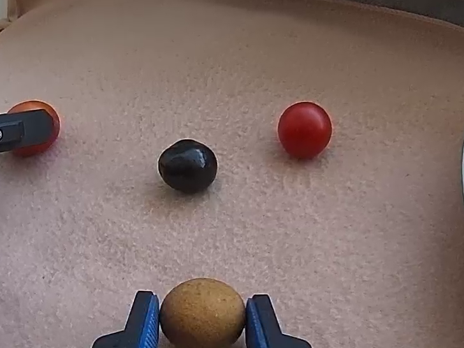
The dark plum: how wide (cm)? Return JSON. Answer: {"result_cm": 2.4}
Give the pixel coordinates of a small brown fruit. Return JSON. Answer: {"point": [203, 325]}
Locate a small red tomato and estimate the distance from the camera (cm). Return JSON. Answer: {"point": [303, 130], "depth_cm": 16.8}
